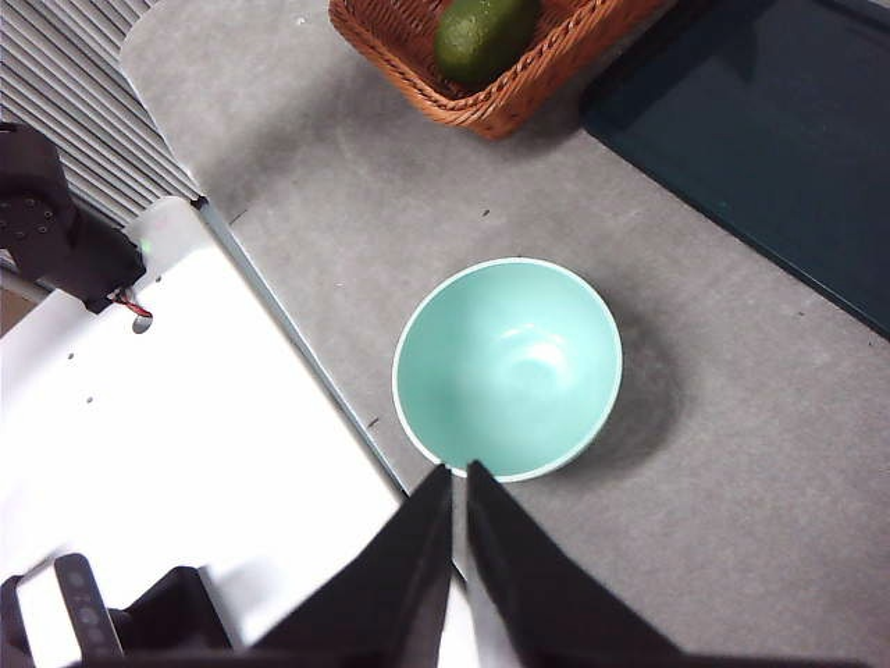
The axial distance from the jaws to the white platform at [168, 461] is 26.8cm.
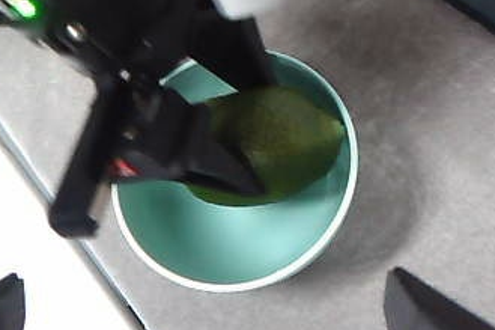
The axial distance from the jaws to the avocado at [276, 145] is 16.4cm.
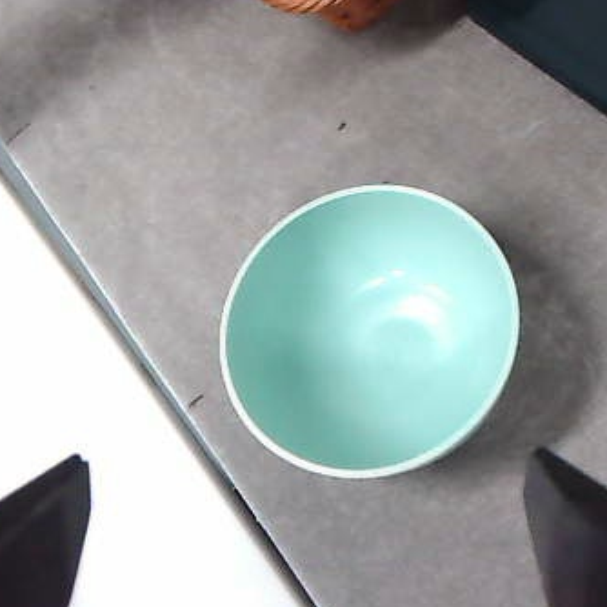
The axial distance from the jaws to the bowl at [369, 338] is 23.3cm.
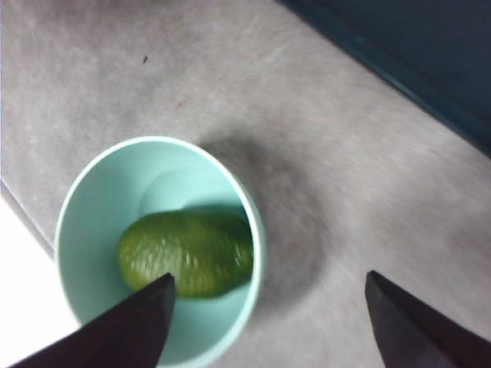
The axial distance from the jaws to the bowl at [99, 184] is 9.8cm.
